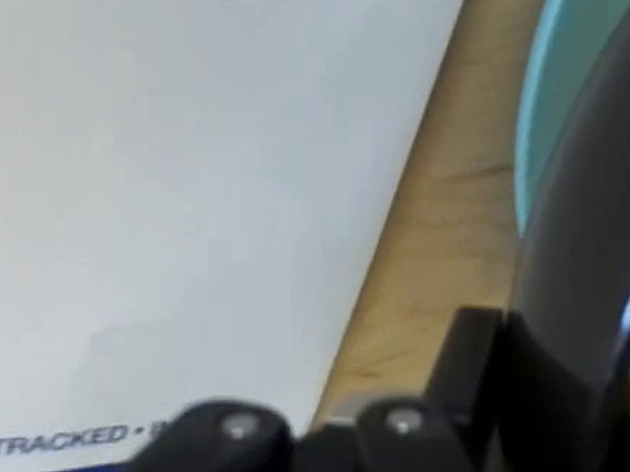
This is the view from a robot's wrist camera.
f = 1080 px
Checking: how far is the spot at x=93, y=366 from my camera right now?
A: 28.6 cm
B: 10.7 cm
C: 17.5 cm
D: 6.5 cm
A: 28.6 cm
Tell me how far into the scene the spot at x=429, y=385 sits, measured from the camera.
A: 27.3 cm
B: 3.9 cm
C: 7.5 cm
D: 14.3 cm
D: 14.3 cm
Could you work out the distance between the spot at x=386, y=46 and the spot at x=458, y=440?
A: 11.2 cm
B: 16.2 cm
B: 16.2 cm
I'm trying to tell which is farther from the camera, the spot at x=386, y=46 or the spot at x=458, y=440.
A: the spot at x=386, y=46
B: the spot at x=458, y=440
A: the spot at x=386, y=46
